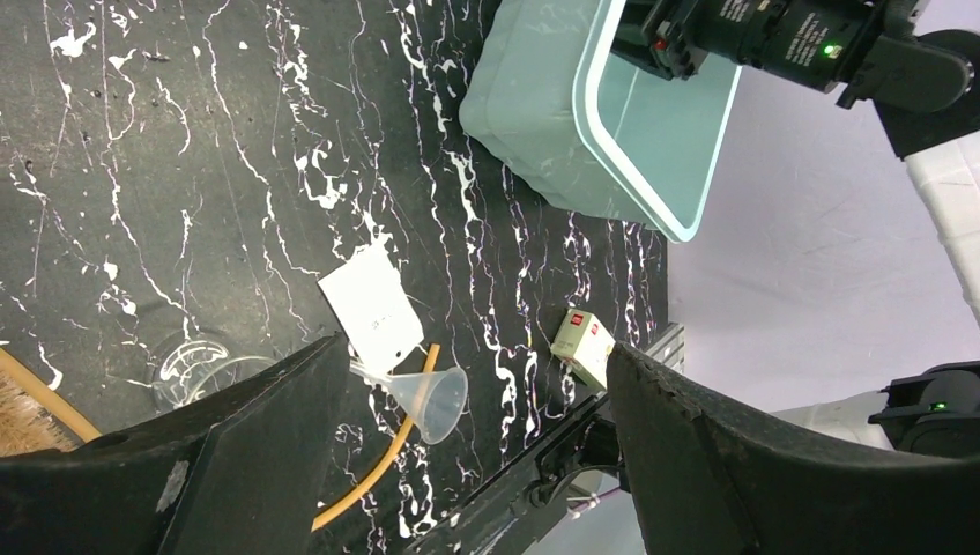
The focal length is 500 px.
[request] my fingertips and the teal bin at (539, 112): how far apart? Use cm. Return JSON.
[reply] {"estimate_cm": 23.1}
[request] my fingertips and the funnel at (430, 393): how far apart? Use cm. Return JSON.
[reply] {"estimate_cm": 25.6}
